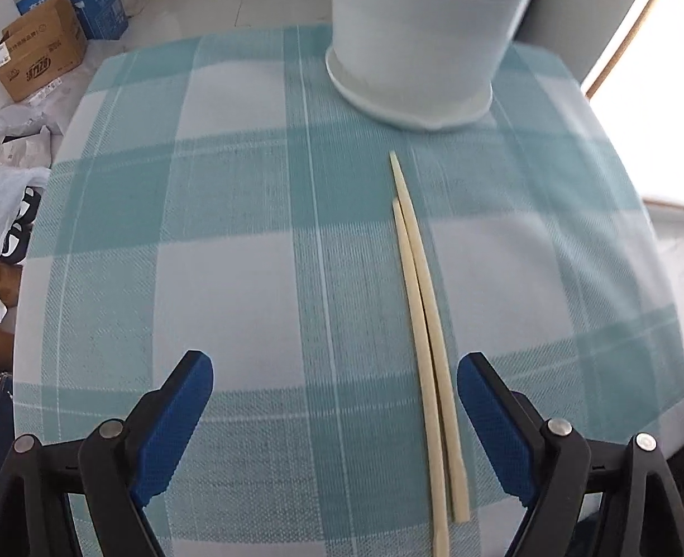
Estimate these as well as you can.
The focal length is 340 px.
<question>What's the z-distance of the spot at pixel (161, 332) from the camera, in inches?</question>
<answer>The camera is 5.7 inches from the spot at pixel (161, 332).</answer>
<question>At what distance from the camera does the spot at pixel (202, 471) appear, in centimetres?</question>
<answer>12.5 centimetres from the camera.</answer>
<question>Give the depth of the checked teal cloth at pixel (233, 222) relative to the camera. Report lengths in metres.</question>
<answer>Its depth is about 0.168 metres.</answer>
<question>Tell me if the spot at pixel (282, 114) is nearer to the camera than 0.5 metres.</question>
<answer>Yes</answer>
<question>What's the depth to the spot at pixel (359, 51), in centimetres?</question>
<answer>Roughly 15.7 centimetres.</answer>
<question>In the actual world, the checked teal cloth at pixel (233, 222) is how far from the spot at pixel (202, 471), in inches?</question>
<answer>~4.8 inches</answer>
